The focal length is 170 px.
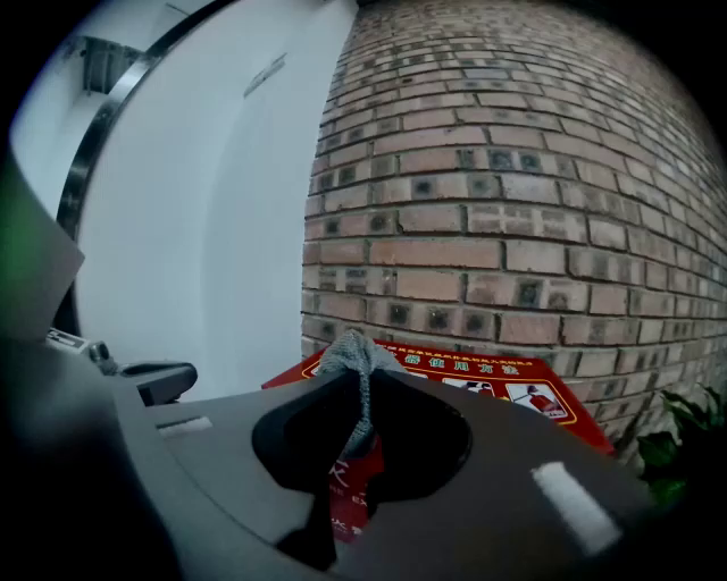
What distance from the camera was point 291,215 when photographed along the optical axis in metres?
0.371

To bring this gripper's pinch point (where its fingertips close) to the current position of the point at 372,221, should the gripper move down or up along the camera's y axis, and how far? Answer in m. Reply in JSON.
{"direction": "up", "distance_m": 0.183}

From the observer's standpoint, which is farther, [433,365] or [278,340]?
[278,340]

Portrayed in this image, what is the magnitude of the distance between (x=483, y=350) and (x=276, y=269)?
438 mm

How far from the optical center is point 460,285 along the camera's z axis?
0.266 metres

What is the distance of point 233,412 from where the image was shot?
0.038 metres

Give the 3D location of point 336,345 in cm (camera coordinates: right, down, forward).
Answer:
(-1.9, 3.9, 11.0)

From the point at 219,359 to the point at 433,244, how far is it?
0.458 m

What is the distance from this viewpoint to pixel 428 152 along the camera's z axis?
0.275 m

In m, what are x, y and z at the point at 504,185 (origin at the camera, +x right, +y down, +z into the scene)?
(0.241, -0.176, 0.222)

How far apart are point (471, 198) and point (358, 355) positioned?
310mm

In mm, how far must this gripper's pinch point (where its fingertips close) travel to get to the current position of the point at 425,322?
219

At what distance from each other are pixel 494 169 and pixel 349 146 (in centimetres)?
32.5

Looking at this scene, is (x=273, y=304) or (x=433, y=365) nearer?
(x=433, y=365)

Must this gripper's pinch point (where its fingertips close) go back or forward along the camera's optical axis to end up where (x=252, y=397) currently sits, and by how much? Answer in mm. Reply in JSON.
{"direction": "back", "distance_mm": 56}

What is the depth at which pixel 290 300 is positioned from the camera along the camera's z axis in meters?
0.389

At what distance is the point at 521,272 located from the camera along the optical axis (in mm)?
222

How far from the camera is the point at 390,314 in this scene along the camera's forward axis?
1.052 feet

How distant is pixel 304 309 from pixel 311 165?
389 millimetres

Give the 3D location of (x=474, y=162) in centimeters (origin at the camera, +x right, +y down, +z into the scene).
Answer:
(19.8, -22.7, 24.1)

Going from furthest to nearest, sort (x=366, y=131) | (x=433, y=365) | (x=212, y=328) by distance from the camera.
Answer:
(x=366, y=131) > (x=212, y=328) > (x=433, y=365)

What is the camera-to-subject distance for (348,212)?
13.89 inches

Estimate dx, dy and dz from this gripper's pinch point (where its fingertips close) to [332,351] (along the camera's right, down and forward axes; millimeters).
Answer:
(-15, -10, 3)

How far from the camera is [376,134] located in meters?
0.318

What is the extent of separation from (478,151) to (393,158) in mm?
169

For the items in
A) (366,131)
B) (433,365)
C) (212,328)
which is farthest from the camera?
(366,131)

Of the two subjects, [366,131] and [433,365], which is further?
[366,131]
